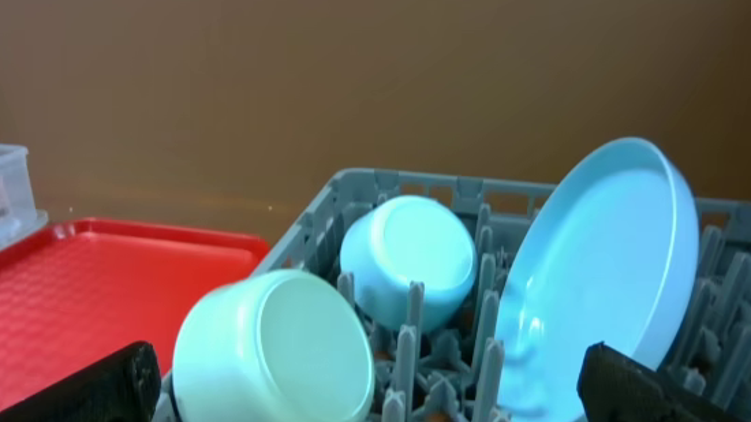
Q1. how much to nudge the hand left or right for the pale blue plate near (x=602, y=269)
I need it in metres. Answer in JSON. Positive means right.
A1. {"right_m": 0.159}

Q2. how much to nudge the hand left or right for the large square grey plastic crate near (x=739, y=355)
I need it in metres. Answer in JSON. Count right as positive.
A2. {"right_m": 0.280}

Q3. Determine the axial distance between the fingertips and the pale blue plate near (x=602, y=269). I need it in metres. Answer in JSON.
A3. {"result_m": 0.186}

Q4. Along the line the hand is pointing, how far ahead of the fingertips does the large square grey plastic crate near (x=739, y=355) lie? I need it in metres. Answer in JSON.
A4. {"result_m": 0.186}

